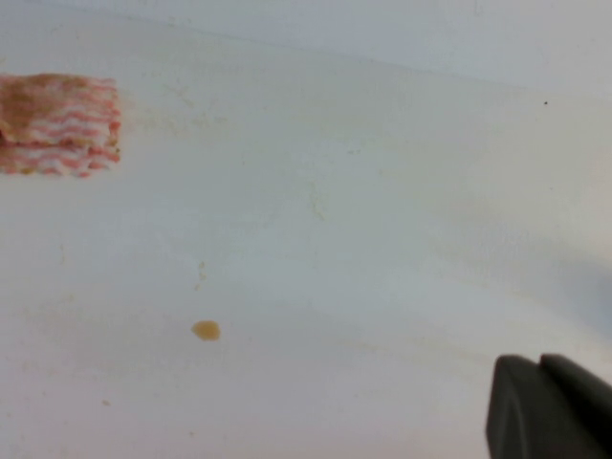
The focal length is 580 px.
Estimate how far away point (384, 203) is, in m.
0.40
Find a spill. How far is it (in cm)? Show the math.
Position in the image: (207, 330)
Edge pixels: (191, 330), (219, 330)
Span in pixels = 219 - 191 = 28 px
Real span ≈ 1.4 cm
Distance from the camera = focal length · real span / span in pixels = 580 · 1.4 / 28 = 29.0 cm
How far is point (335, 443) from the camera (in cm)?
26.3
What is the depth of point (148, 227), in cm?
34.9
